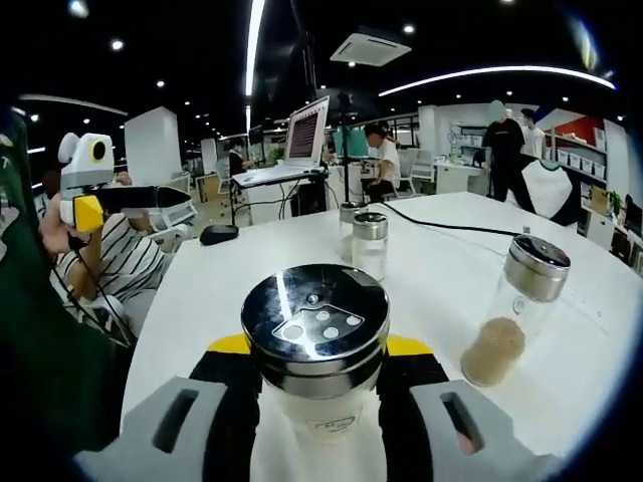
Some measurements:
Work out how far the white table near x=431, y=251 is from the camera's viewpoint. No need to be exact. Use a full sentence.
The distance from the camera to the white table near x=431, y=251 is 0.3 m.
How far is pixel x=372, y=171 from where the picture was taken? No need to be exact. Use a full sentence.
From the viewpoint of this photo, pixel x=372, y=171 is 2.2 m away.
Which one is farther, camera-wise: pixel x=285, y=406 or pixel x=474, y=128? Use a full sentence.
Ranking pixel x=285, y=406 and pixel x=474, y=128 by depth, the farther comes out as pixel x=474, y=128.
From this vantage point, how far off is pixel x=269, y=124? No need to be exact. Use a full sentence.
Pixel x=269, y=124 appears at a camera distance of 4.9 m.
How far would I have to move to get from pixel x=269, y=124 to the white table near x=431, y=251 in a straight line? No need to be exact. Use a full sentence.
The 3D distance between pixel x=269, y=124 and the white table near x=431, y=251 comes to 5.7 m.
